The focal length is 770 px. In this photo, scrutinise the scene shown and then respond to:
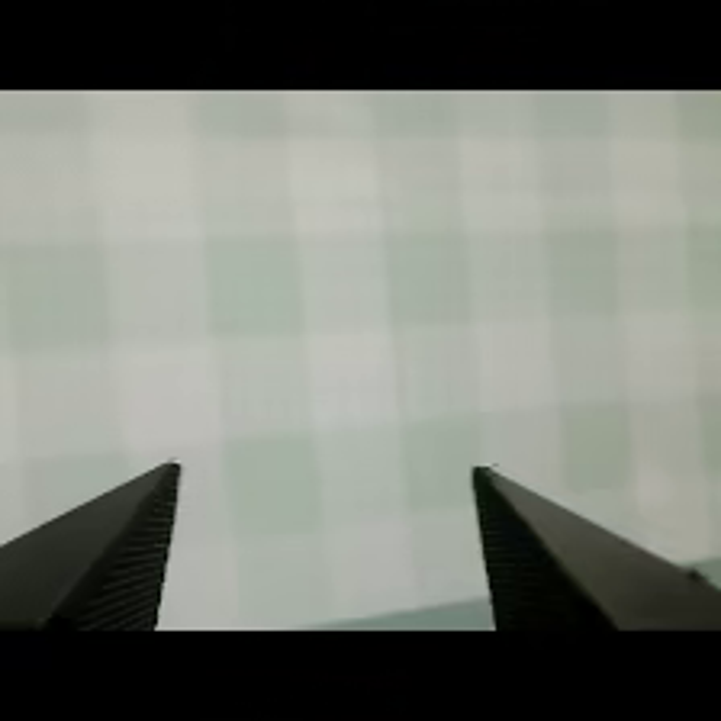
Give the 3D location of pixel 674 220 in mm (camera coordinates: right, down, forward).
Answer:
(161, -73, 367)

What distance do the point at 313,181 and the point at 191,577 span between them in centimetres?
17.0

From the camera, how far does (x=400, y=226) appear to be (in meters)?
0.33

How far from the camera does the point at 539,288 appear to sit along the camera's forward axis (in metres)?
0.35

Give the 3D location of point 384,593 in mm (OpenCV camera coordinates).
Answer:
(21, 95, 334)

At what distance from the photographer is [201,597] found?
31.5 centimetres

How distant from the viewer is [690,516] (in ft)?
1.22

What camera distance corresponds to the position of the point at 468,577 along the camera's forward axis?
0.34 meters

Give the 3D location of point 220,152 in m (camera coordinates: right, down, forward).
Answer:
(-0.047, -0.089, 0.312)

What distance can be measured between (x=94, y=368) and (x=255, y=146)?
0.11 metres

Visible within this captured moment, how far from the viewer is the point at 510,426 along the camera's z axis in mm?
348

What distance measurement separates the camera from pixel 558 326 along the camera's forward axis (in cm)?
35.3

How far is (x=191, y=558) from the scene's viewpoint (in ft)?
1.03

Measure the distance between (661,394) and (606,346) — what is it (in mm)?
38

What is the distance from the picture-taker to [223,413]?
316 millimetres

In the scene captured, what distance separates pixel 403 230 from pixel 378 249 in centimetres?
1.4

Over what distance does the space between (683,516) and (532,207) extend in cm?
16.5

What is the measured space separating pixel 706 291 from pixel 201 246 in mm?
241
